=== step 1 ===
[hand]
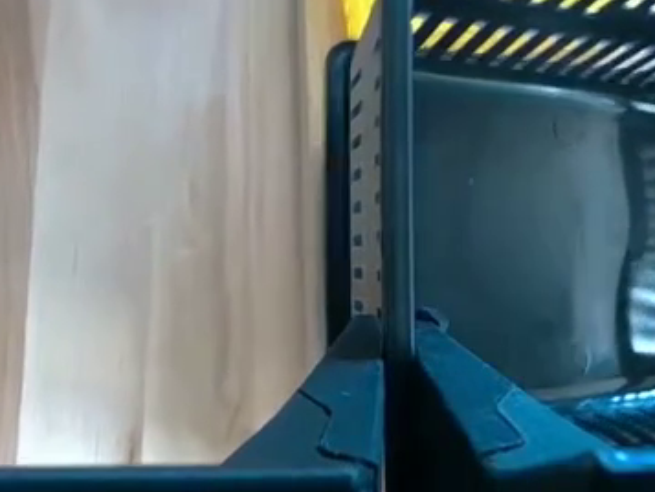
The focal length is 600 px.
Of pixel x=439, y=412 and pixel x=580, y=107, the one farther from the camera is pixel x=580, y=107.
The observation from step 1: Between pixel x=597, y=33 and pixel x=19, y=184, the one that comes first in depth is pixel x=597, y=33.
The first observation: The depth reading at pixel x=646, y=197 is 231 millimeters.
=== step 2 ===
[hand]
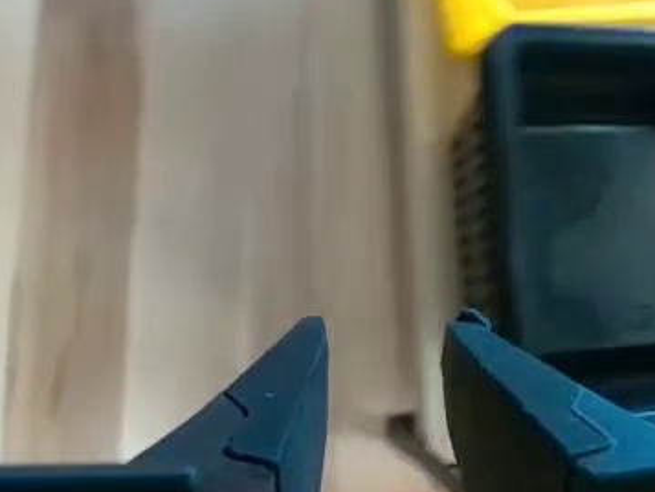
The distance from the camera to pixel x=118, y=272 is 241 millimeters.
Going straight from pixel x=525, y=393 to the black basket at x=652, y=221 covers 262 millimeters.
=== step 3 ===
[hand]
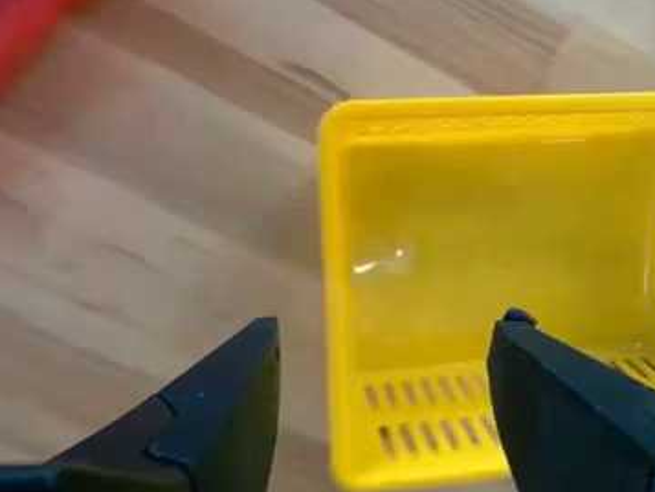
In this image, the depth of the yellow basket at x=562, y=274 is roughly 237 millimeters.
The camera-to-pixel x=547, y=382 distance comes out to 81 millimeters.
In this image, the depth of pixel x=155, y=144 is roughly 208 millimeters.
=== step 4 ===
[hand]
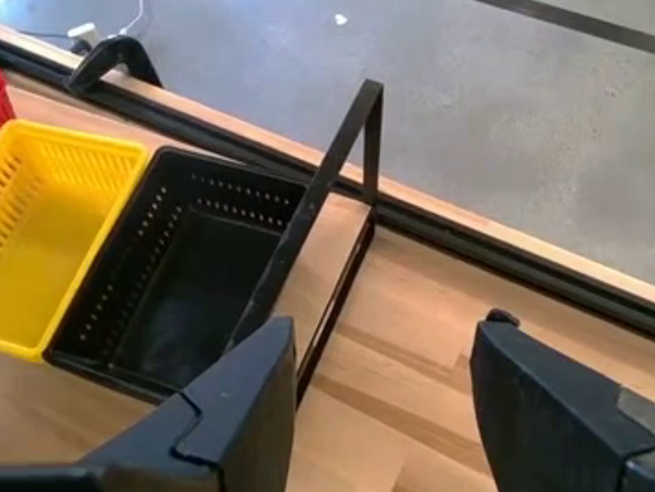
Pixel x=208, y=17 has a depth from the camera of 1954 millimeters.
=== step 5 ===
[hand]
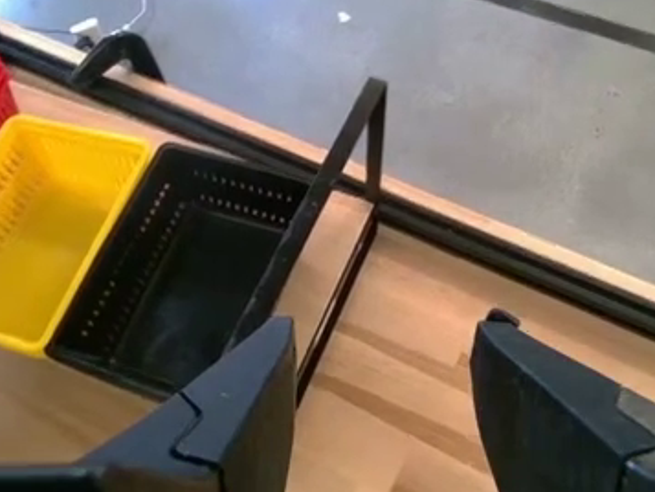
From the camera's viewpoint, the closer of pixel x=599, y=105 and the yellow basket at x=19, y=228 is the yellow basket at x=19, y=228.
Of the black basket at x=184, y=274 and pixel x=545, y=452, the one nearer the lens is pixel x=545, y=452.
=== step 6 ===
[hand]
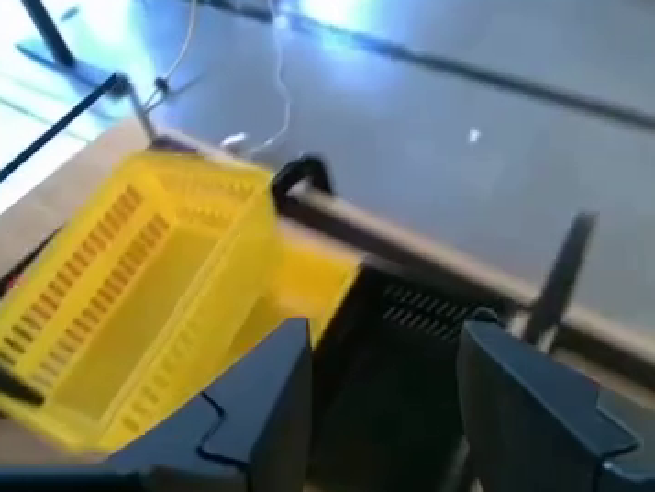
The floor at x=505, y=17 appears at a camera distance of 2387 millimeters.
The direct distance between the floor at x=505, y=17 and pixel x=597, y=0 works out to 370 millimeters.
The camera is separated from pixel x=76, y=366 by 369 millimeters.
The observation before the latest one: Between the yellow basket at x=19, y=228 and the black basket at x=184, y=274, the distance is 157 millimeters.
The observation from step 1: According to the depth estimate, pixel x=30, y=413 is 220 millimeters from the camera.
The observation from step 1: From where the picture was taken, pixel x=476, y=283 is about 209 millimeters away.
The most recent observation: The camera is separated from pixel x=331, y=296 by 438 millimeters.
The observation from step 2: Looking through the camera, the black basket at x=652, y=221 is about 295 millimeters away.
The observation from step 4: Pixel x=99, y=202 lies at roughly 477 millimeters from the camera.
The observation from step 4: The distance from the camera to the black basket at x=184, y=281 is 423 millimeters.
